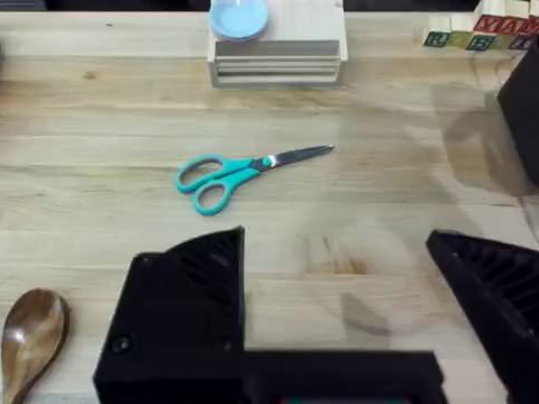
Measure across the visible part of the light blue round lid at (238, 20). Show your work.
Physical size ≈ 7.7 cm
Edge pixels: (209, 20), (267, 20)
Size in pixels = 267 - 209 = 58 px
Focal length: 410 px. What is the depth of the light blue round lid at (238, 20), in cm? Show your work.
Distance from the camera = focal length × physical size / size in pixels = 410 × 7.7 / 58 = 54.4 cm
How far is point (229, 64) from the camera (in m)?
0.56
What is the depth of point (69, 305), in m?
0.48
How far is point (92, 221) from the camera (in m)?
0.52
